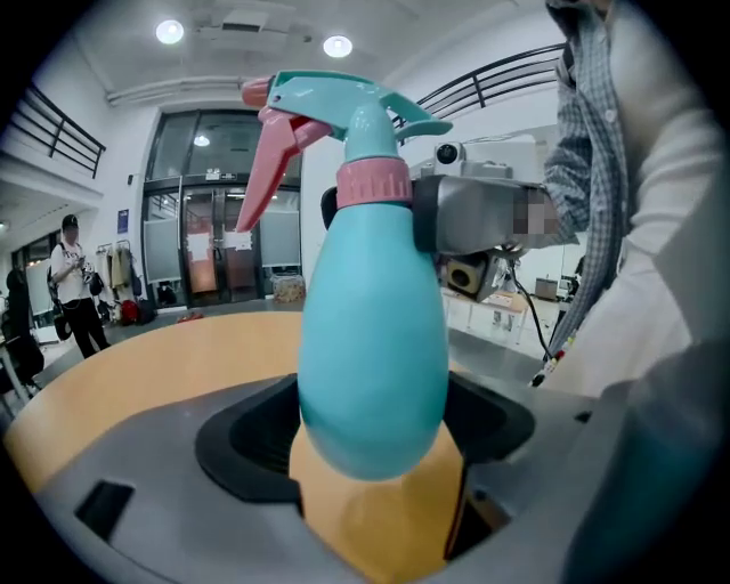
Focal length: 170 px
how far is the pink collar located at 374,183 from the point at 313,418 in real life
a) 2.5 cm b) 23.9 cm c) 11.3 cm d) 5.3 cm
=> c) 11.3 cm
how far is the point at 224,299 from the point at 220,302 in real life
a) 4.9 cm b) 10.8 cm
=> b) 10.8 cm
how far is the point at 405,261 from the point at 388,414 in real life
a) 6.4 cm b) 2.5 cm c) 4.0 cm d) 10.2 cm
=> a) 6.4 cm
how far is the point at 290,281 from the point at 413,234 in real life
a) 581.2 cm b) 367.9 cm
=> b) 367.9 cm
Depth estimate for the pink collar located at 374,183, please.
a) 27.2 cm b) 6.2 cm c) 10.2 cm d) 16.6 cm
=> b) 6.2 cm
